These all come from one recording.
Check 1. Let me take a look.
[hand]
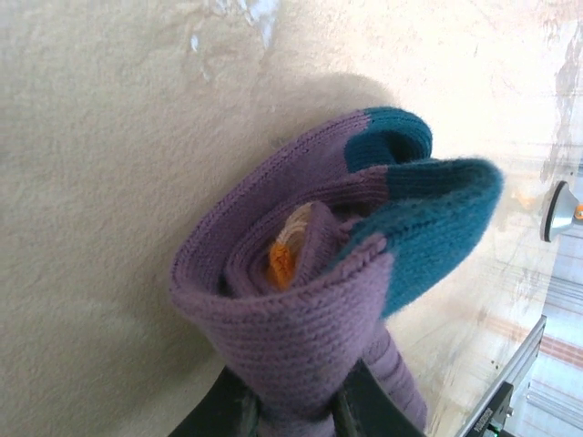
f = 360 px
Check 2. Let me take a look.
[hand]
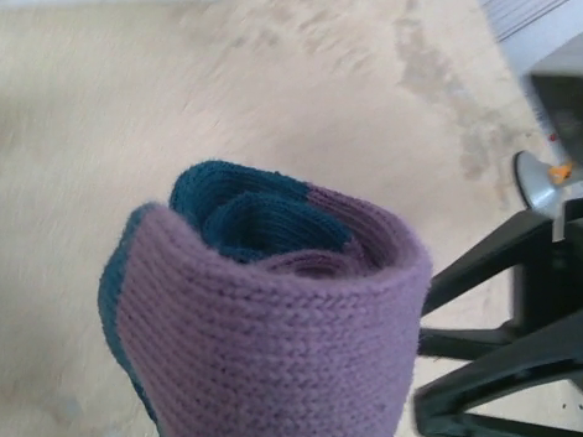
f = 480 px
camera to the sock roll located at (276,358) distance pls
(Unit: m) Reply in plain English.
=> The sock roll located at (276,358) appears at a camera distance of 0.055 meters.
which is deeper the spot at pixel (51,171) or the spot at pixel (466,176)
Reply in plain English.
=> In this photo, of the spot at pixel (51,171) and the spot at pixel (466,176), the more distant one is the spot at pixel (466,176).
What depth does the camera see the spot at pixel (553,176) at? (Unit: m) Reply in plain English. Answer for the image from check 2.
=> The distance between the lens and the spot at pixel (553,176) is 0.456 meters.
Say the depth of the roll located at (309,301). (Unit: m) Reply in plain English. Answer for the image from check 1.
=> The z-distance from the camera to the roll located at (309,301) is 0.059 meters.
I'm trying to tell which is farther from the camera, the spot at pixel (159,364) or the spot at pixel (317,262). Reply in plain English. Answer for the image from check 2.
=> Looking at the spot at pixel (159,364) and the spot at pixel (317,262), the one further back is the spot at pixel (317,262).
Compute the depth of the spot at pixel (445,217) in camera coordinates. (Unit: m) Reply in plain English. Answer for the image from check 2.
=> The camera sees the spot at pixel (445,217) at a depth of 0.352 meters.
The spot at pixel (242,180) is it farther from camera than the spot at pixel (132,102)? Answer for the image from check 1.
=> yes
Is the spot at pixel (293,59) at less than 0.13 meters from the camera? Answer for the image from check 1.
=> yes
